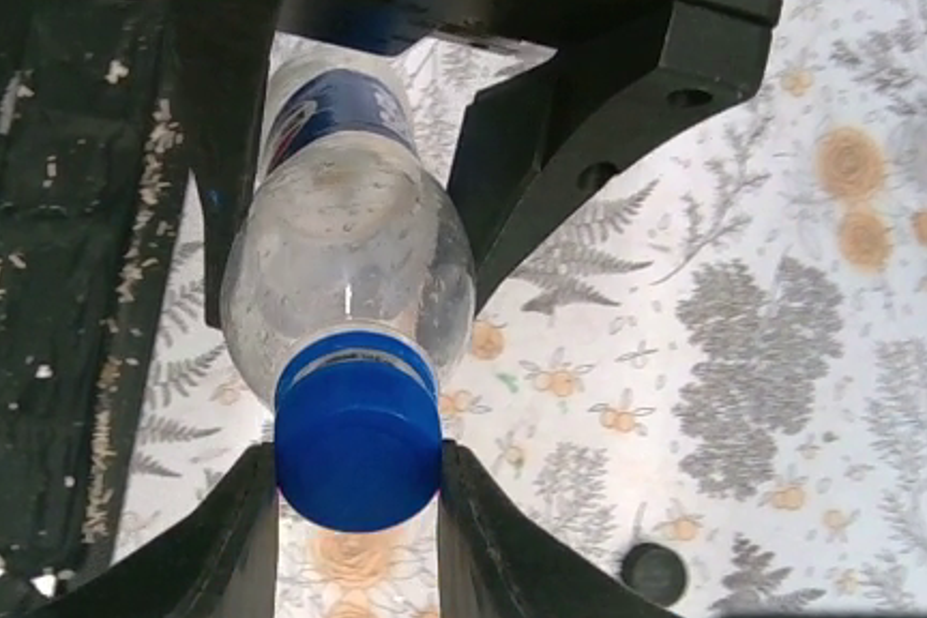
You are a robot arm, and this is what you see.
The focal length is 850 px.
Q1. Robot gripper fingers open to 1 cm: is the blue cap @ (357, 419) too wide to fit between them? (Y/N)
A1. Y.

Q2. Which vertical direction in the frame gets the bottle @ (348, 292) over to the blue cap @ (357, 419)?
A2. Down.

